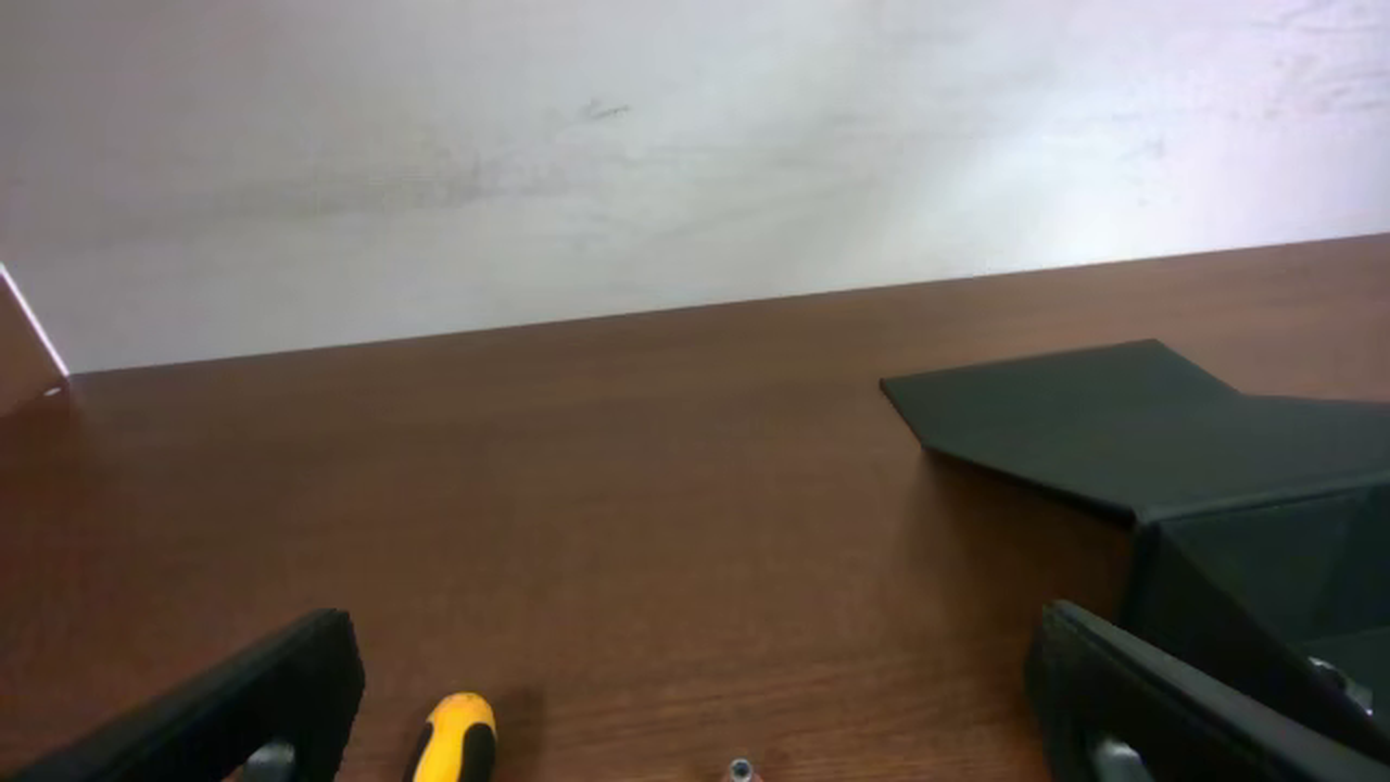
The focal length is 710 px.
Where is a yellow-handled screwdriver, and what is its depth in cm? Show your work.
Pixel: (457, 750)
Edges: (422, 737), (496, 737)
Apparent size = 496 - 422 = 74 px
Physical size ≈ 2.5 cm
Depth = focal length × physical size / apparent size = 710 × 2.5 / 74 = 24.0 cm
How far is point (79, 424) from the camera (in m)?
0.54
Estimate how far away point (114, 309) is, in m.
0.60
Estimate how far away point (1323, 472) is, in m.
0.26
